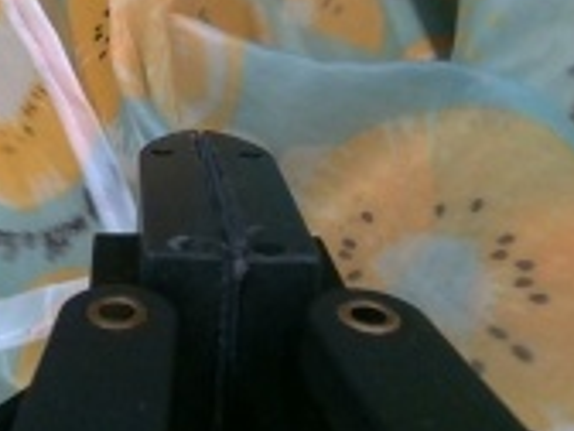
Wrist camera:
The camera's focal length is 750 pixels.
Please tell me the depth of point [254, 357] as seen from the camera. (in inches) A rough figure will do. Write numbers in words.

three inches

Please tell me the depth of point [312, 415] as seen from the camera. (in inches) A rough figure will do. Write numbers in words.

three inches

Please tell me the depth of point [193, 326] as seen from the camera. (in inches) A rough figure will do. Write numbers in words.

three inches

